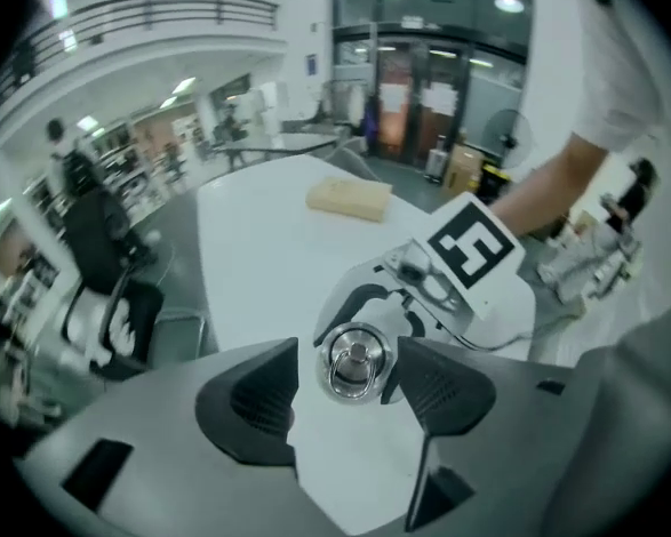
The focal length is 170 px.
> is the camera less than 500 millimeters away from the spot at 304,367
yep
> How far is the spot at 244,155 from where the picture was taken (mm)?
Approximately 3121 millimeters.
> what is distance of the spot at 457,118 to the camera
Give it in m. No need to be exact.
Close to 2.03 meters.
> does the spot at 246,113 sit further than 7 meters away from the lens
nope
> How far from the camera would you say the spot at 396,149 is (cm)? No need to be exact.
I'd estimate 330 centimeters.
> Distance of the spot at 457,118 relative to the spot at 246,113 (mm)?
roughly 4846 millimeters
